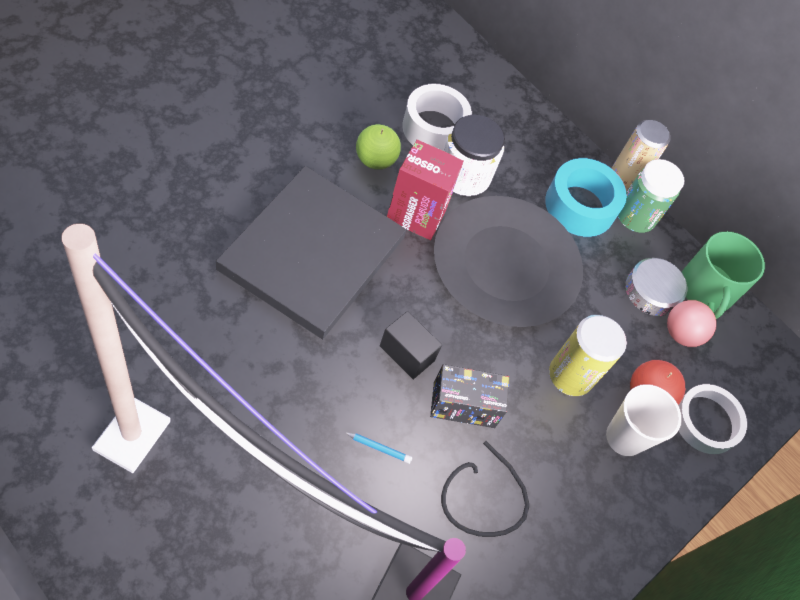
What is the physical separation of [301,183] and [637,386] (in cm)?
55.4

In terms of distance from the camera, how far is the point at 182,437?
108.5 cm

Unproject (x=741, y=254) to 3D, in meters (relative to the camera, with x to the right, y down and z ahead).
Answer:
(0.512, -0.068, 1.309)

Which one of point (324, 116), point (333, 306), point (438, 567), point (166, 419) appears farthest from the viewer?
point (324, 116)

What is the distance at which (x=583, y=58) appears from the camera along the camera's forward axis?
1.642 metres

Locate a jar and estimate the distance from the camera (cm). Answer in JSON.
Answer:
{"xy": [475, 152], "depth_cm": 126.1}

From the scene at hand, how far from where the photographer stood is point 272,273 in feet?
3.911

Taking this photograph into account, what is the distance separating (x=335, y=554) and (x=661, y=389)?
0.464 meters

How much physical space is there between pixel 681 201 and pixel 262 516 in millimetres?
1010

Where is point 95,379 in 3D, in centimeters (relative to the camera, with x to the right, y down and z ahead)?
(-38.4, 10.0, 110.3)

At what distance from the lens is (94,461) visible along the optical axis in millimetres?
1053

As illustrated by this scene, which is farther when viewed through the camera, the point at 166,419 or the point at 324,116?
the point at 324,116

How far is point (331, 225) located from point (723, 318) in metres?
0.603

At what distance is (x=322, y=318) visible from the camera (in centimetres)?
117.1

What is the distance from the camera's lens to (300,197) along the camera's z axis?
1261 mm

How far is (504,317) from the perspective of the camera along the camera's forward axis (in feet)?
4.048

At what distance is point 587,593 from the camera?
107.6cm

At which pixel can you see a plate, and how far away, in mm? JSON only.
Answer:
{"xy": [508, 261], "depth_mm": 1293}
